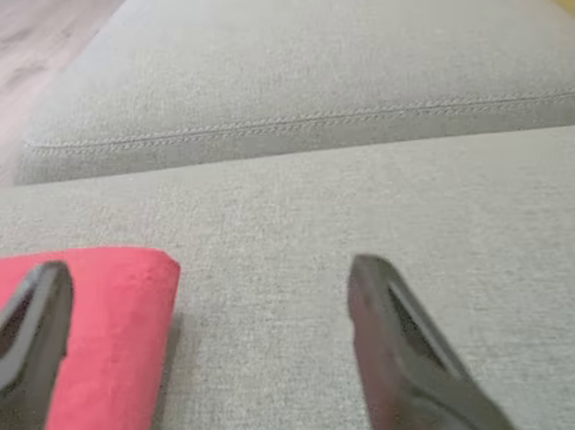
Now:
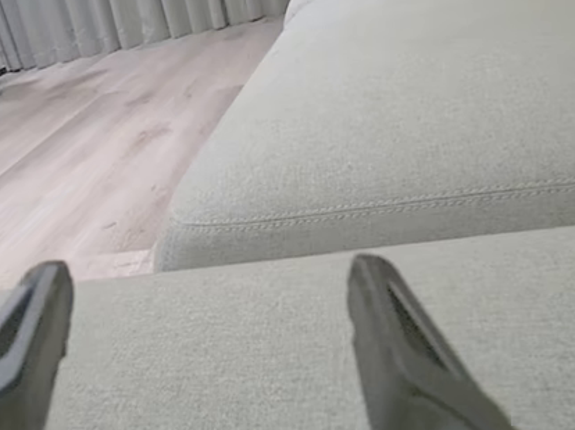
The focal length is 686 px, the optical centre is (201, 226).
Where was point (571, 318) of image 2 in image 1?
[358, 212]
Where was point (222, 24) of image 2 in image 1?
out of view
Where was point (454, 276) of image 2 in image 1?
[268, 181]
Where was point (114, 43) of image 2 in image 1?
out of view
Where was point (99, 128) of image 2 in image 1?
out of view
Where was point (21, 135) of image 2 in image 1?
out of view
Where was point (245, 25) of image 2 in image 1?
out of view
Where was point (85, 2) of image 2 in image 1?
out of view
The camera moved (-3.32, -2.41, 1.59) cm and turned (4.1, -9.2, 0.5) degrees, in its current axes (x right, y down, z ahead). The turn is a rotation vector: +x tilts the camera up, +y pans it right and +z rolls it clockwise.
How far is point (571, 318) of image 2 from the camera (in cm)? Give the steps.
Same point in image 1: (358, 212)
Lens distortion: small
Without the rotation = (358, 212) rotated by (-4.1, 9.2, -0.5) degrees = (480, 260)
Parallax in x = 480 - 571 = -91 px
Pixels from centre = 480 - 201 = 279 px
Depth = (focal length * move right - pixels from centre * move ahead) / parallax = (686 * (-3.32) - 279 * 1.59) / (-91) = (-2277.52 - 443.61) / (-91) = -2721.13 / (-91) = 29.9 cm
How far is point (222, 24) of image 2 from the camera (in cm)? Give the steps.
Same point in image 1: out of view, so can't triangulate
Estimated depth ~ 360.0 cm
